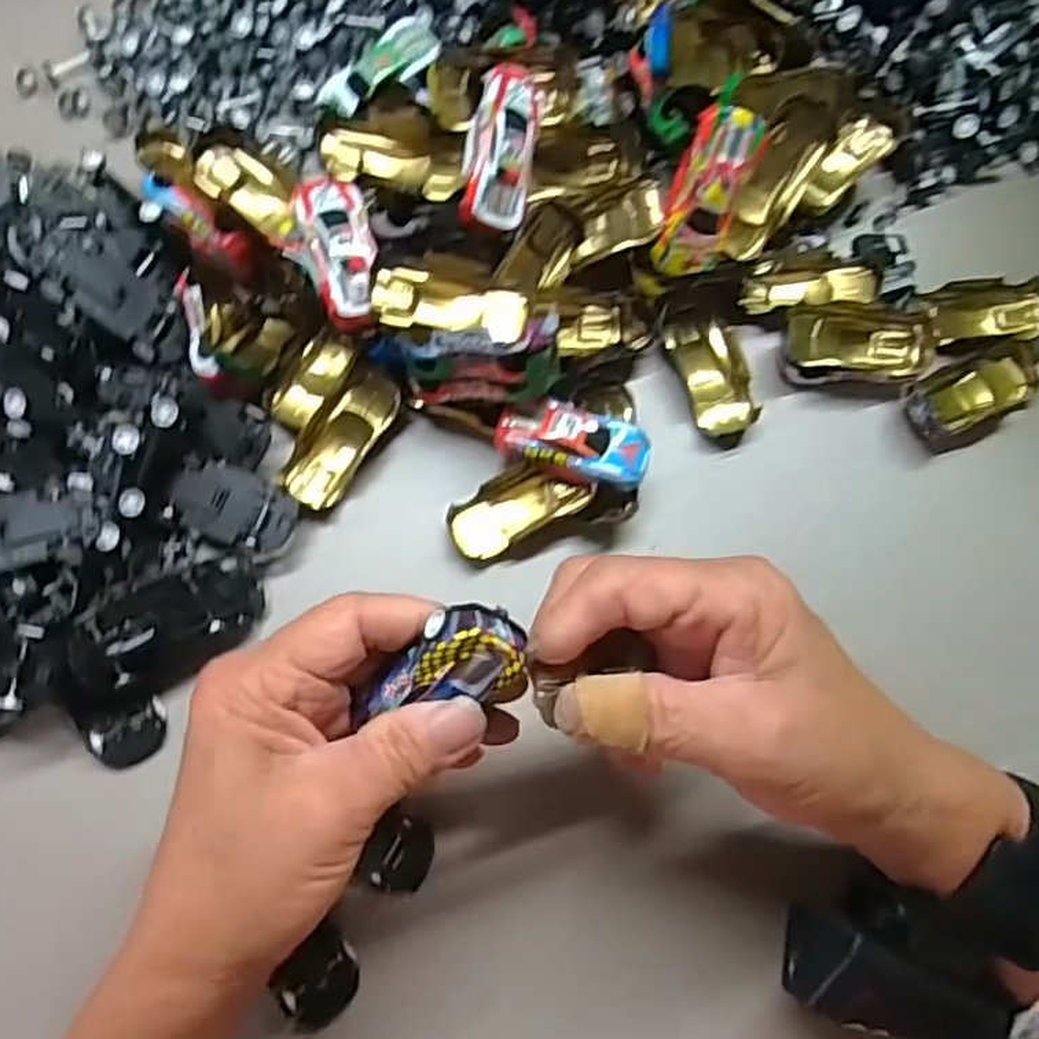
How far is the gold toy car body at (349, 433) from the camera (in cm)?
34.0
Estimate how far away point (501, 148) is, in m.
0.320
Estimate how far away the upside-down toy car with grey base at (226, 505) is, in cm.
32.5
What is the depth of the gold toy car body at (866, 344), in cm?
35.1
